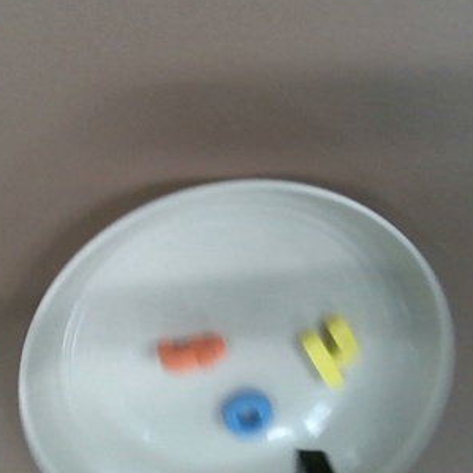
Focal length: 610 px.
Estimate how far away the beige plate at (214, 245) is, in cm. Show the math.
Actual size: about 20.2 cm
Edge pixels: (34, 460), (434, 275)
Apparent size = sqrt((434 - 34)^2 + (460 - 275)^2) = 441 px
Distance from the camera = focal length * actual size / apparent size = 610 * 20.2 / 441 = 27.9 cm
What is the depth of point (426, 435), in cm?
30.6
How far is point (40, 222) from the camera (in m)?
0.27
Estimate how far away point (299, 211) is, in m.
0.27
